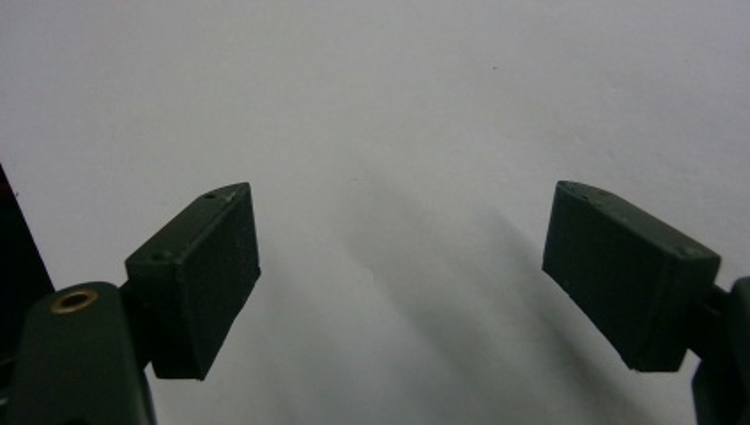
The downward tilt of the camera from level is 66 deg.
